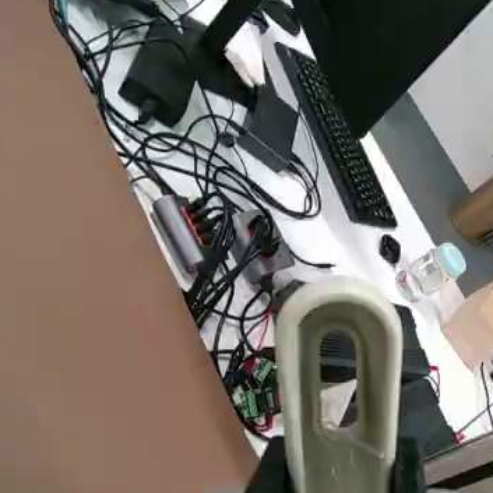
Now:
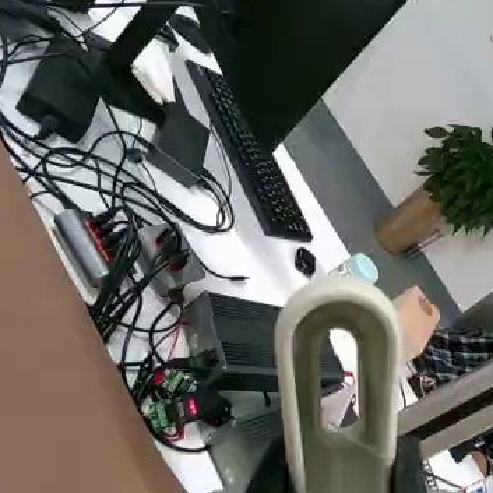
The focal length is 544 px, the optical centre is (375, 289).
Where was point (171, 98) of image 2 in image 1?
[261, 81]
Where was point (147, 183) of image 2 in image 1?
[238, 168]
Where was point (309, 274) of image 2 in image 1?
[393, 262]
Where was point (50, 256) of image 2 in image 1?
[149, 241]
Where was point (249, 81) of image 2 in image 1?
[341, 63]
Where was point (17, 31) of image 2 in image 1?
[120, 16]
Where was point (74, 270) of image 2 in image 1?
[171, 256]
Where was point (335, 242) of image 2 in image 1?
[420, 230]
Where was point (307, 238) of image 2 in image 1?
[392, 225]
